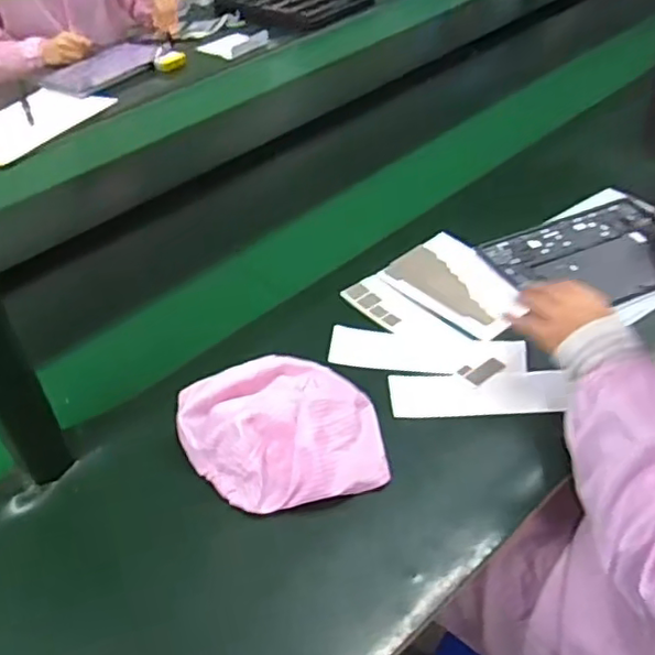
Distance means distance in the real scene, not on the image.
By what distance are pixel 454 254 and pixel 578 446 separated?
361 mm

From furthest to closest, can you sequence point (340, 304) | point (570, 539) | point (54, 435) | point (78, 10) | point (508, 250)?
point (78, 10), point (508, 250), point (340, 304), point (570, 539), point (54, 435)

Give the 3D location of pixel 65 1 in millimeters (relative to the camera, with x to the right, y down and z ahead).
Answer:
(-630, -753, 1678)

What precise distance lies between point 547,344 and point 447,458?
0.153 m

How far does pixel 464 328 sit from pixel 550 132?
410 mm

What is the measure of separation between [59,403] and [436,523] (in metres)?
0.429

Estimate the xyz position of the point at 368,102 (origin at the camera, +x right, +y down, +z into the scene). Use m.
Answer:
(0.083, -0.471, 1.560)

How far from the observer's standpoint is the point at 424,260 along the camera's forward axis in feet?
2.973

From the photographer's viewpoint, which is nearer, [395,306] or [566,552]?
[566,552]

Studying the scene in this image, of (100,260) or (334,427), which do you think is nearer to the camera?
(334,427)

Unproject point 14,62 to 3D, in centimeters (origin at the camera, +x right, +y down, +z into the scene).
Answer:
(-71.5, -58.3, 156.9)

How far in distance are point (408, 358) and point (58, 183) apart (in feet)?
2.702

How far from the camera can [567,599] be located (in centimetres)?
68.7

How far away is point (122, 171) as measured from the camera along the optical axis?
1351 millimetres

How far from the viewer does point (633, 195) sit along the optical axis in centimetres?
98.6

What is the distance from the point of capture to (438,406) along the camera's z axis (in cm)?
70.3

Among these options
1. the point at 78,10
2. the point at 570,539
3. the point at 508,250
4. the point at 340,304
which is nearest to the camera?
the point at 570,539

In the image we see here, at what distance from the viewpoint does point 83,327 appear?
3.296 feet

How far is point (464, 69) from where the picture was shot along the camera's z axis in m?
1.525

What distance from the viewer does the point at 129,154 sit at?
1353 millimetres

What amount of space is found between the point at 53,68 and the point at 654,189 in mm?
1274

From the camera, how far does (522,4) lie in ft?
7.197

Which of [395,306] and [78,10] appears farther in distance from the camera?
[78,10]
